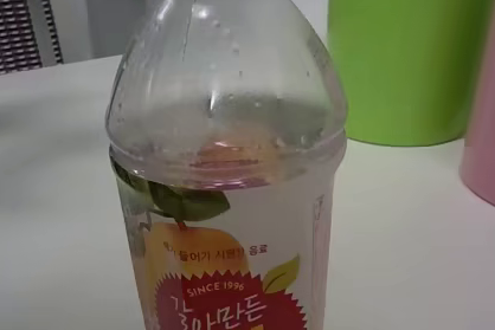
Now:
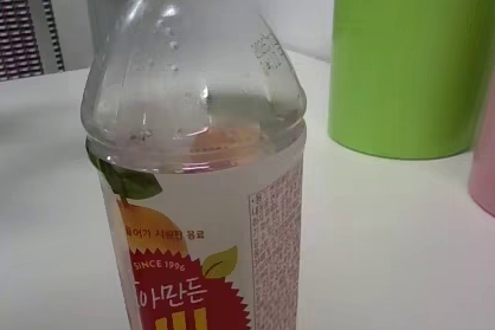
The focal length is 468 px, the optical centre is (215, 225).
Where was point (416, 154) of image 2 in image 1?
[411, 142]
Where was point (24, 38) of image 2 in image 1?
[22, 31]
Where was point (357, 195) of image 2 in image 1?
[352, 183]
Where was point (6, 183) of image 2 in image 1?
[8, 175]
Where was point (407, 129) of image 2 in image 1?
[403, 117]
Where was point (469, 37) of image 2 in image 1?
[463, 25]
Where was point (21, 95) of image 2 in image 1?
[21, 88]
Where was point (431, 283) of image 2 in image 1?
[424, 266]
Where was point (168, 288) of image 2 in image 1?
moved
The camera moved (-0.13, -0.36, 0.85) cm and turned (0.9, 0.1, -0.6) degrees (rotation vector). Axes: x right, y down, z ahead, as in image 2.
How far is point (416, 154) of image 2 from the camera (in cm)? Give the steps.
Same point in image 1: (411, 142)
Lens distortion: small
With the camera's turn undone = (411, 142) rotated by (-0.9, -0.1, 0.6) degrees = (410, 152)
Disparity in x = 410 - 416 = -6 px, too small to triangulate
Depth by eye ≈ 44.1 cm
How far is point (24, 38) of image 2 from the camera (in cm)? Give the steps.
Same point in image 1: (22, 31)
Lens distortion: small
With the camera's turn undone = (22, 31) rotated by (-0.9, -0.1, 0.6) degrees = (24, 37)
Disparity in y = 37 - 38 = -1 px, too small to triangulate
Depth by eye ≈ 258.9 cm
